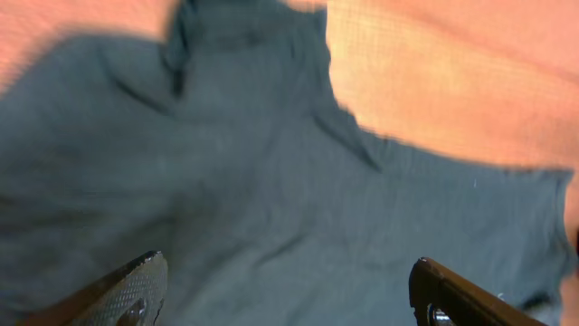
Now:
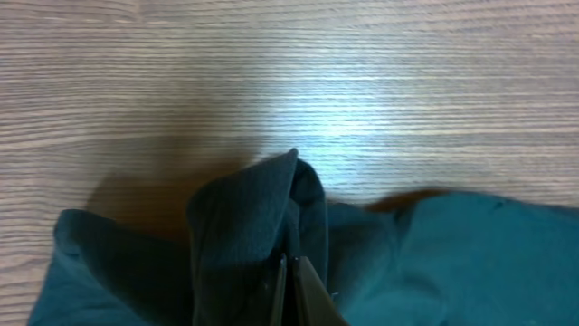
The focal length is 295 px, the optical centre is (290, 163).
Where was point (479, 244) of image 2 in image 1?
[393, 231]
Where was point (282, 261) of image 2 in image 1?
on the gripper
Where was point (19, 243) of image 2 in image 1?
out of view
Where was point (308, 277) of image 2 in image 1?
on the gripper
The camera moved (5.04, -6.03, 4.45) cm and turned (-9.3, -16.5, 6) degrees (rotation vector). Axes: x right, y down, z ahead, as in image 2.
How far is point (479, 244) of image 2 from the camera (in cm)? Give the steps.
Same point in image 1: (393, 231)
Lens distortion: small
Corrected for the turn = (393, 231) rotated by (9.3, 16.5, -6) degrees = (504, 171)
Parallax in y = 171 - 244 = -73 px
Pixels from centre = 171 - 163 = 8 px
Depth = (focal length · move down - pixels from centre · move ahead) / parallax = (295 · (-6.03) - 8 · 4.45) / (-73) = (-1778.85 - 35.6) / (-73) = -1814.45 / (-73) = 24.9 cm
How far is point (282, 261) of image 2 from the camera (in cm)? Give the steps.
Same point in image 1: it moves with the camera, so can't triangulate
Depth ≈ 8.5 cm
